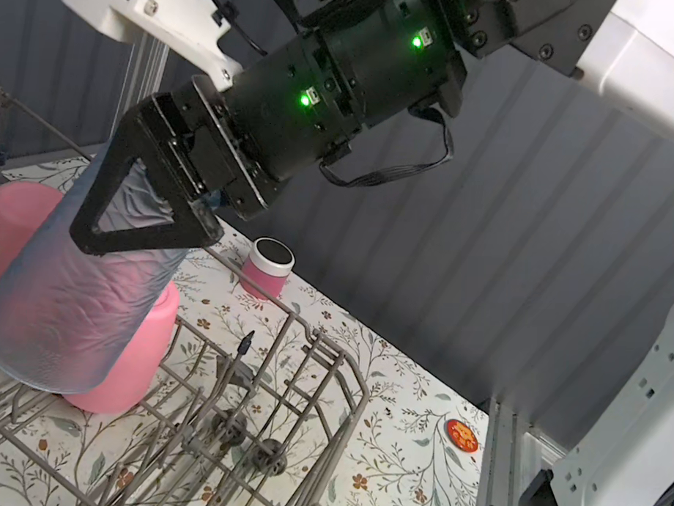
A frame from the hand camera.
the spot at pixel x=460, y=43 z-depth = 0.231 m
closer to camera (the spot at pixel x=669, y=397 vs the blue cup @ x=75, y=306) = The blue cup @ x=75, y=306
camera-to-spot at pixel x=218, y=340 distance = 0.585 m
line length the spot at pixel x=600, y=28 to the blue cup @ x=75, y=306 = 0.288 m
